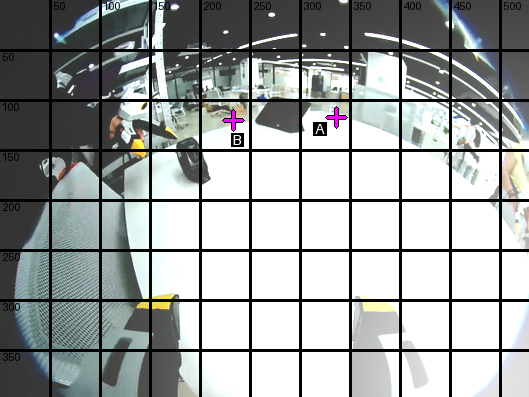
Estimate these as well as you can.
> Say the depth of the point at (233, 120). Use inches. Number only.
123.5
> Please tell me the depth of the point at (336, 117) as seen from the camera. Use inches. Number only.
31.7
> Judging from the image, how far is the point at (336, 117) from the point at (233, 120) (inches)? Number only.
112.5
